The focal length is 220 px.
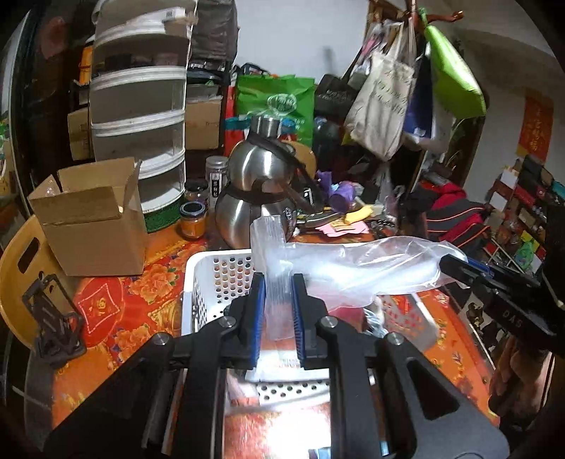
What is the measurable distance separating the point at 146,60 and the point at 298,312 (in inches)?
21.43

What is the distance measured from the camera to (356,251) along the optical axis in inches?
6.47

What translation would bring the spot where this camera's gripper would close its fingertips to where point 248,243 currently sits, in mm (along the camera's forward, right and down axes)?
(256, -49, 1)

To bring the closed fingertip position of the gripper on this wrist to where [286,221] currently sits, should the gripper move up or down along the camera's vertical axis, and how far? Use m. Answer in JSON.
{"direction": "up", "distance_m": 0.039}

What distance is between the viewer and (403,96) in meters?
0.572

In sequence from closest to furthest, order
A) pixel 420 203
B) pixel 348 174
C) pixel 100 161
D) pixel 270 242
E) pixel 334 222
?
pixel 270 242
pixel 100 161
pixel 334 222
pixel 420 203
pixel 348 174

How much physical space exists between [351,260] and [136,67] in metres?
0.544

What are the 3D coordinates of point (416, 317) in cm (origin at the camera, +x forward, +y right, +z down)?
(24.0, 19.8, 13.3)

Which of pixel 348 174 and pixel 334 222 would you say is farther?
pixel 348 174

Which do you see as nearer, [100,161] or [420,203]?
[100,161]

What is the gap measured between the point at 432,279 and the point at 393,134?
699 millimetres

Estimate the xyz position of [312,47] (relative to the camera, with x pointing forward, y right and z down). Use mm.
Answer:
(1002, 221, -1085)

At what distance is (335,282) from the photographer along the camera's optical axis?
0.143 meters

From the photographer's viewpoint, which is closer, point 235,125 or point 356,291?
point 356,291

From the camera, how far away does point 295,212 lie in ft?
1.378

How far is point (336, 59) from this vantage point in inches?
42.15

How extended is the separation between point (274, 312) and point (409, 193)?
993mm

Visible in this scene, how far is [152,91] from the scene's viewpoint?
317 millimetres

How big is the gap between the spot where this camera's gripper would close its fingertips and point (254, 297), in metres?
0.035

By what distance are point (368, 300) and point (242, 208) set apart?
0.282 meters

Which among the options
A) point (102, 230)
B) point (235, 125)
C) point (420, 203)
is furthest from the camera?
point (235, 125)

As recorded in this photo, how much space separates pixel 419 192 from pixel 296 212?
73.8 cm

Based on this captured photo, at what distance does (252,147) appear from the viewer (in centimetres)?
34.6

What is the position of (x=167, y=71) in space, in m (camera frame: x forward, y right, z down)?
(0.314, -0.216, -0.302)

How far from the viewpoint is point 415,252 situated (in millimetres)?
162

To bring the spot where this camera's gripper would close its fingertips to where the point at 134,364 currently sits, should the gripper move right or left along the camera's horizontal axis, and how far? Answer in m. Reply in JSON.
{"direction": "left", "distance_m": 0.048}

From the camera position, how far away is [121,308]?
29.7cm
